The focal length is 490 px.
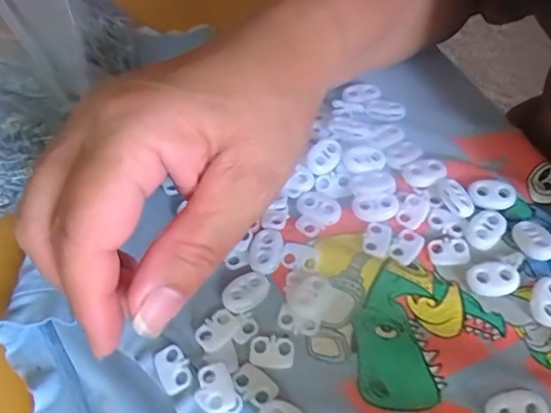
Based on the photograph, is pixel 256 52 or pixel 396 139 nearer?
pixel 256 52

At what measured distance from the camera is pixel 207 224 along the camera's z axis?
15.5 cm

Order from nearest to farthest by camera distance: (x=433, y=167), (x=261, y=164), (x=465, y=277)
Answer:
(x=261, y=164)
(x=465, y=277)
(x=433, y=167)

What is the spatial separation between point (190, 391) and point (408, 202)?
0.431 ft

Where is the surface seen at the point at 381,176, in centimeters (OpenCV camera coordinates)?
(5.3, -1.5, 24.4)

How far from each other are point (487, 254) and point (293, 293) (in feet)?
0.304

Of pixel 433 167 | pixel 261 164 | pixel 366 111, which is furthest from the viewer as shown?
pixel 366 111

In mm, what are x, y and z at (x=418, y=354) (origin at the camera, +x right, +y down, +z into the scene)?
(59, 61, 203)

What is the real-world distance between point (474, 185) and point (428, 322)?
0.249 feet

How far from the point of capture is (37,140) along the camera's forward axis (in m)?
0.236

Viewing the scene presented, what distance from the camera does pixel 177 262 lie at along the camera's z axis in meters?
0.153

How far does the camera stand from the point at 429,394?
19.6cm

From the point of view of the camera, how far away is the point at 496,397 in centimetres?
19.0

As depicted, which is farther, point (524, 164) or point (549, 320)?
point (524, 164)

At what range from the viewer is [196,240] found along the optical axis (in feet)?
0.505

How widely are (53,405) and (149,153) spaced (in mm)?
122

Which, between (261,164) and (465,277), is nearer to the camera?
(261,164)

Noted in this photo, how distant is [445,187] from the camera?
0.808 ft

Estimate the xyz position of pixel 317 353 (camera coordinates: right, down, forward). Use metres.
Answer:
(0.018, 0.061, 0.207)

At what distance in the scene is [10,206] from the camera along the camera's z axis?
0.247m

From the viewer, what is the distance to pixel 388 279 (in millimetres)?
221

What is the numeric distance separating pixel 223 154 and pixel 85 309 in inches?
2.47

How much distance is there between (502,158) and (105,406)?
0.732 feet
